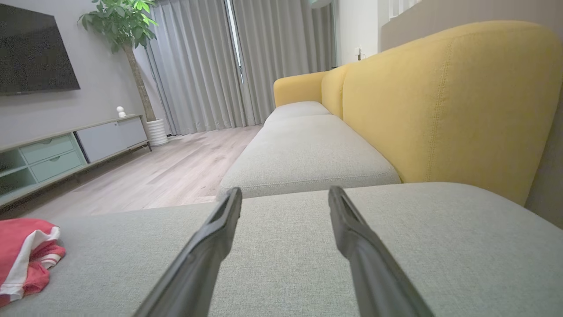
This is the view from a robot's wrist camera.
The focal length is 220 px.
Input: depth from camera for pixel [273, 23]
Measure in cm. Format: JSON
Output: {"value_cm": 312.2}
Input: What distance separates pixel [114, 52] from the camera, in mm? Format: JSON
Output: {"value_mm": 2710}
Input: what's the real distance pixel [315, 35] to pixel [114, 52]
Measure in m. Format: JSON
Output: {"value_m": 2.724}
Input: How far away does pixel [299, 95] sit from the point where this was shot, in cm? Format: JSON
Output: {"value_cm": 266.1}
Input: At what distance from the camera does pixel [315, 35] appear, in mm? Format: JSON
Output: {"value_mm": 3137}
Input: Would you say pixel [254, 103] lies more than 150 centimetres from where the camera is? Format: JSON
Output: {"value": true}
